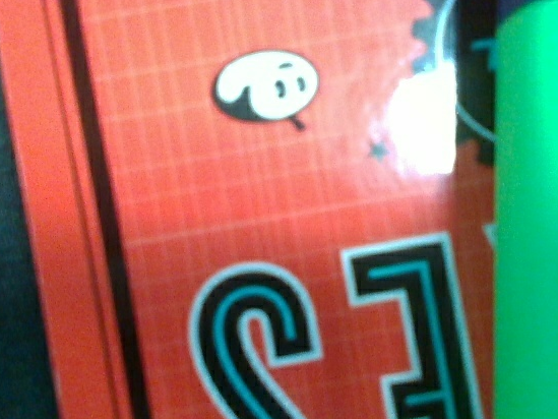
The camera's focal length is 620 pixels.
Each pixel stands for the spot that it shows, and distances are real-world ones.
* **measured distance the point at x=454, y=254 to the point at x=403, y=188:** 0.8 centimetres
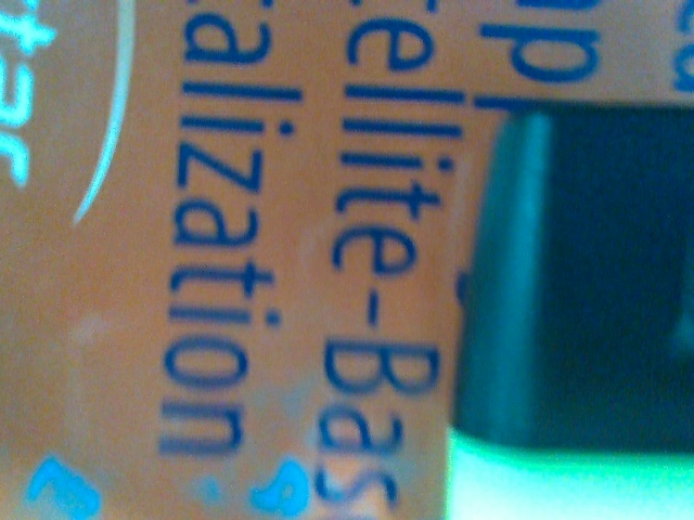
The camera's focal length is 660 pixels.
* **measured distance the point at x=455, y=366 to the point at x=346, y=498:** 1.9 centimetres
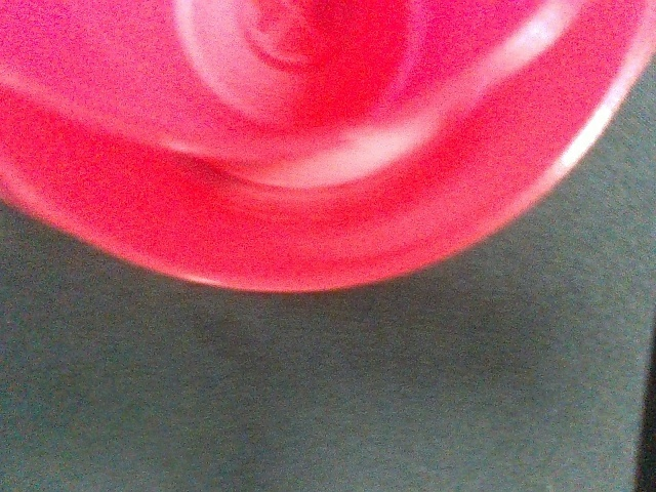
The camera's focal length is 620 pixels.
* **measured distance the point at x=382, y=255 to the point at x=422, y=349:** 4.4 centimetres
